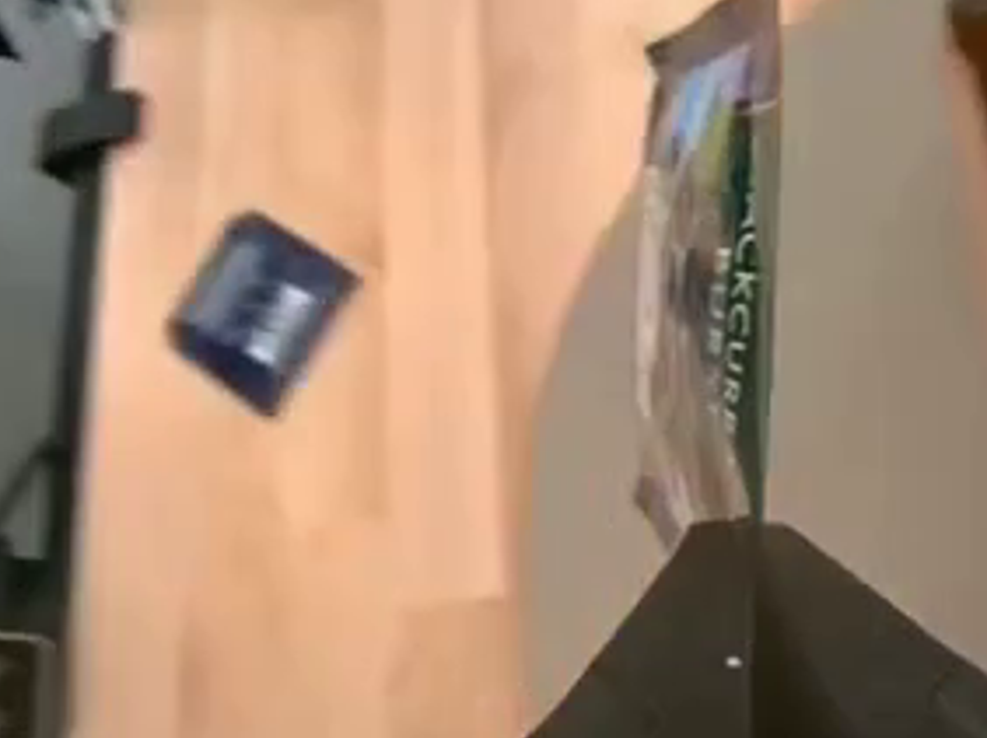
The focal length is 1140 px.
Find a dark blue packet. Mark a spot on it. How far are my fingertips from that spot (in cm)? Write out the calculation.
Where the fingertips would meet: pixel (743, 576), depth ≈ 10.9 cm
Dark blue packet: pixel (267, 299), depth ≈ 44.8 cm
Ahead = object depth - fingertip depth = 44.8 - 10.9 = 33.9 cm
Right of the fingertips ≈ -15.5 cm
Down from the fingertips ≈ -5.2 cm
Straight-line distance = sqrt(ahead^2 + right^2 + down^2) = sqrt(33.9^2 + (-15.5)^2 + (-5.2)^2) = 37.6 cm
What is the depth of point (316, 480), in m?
0.42
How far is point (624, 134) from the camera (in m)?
0.41
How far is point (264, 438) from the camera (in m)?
0.43
